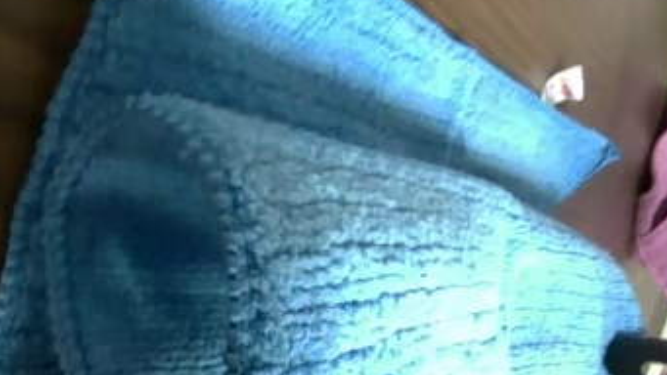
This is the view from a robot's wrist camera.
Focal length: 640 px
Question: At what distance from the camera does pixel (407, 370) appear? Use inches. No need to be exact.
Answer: 6 inches

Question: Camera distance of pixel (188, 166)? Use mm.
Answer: 105 millimeters

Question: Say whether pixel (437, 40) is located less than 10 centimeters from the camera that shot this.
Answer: nope

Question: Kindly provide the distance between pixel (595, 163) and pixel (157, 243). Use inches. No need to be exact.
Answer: 11 inches

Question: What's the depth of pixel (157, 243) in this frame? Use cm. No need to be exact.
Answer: 11 centimeters

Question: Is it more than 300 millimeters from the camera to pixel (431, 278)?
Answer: nope

